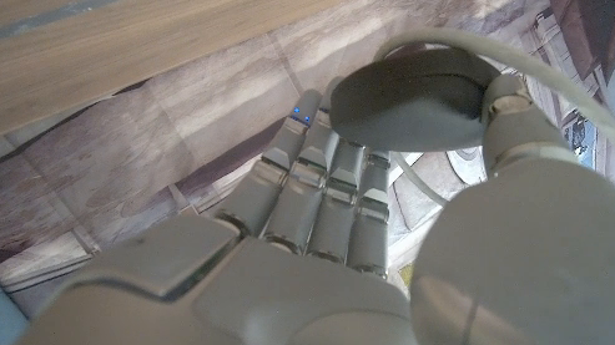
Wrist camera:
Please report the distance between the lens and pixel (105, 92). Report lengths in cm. about 52.0 centimeters
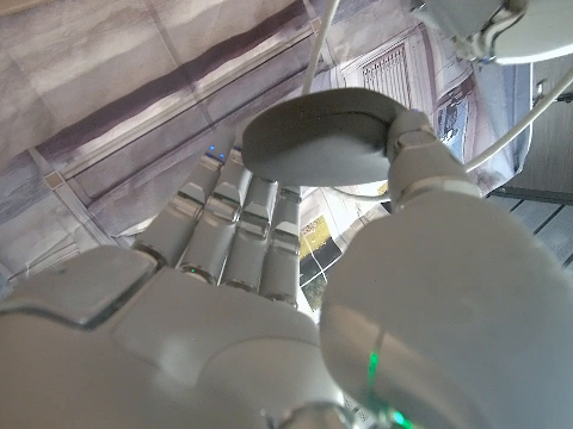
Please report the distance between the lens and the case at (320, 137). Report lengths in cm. about 10.8 centimeters
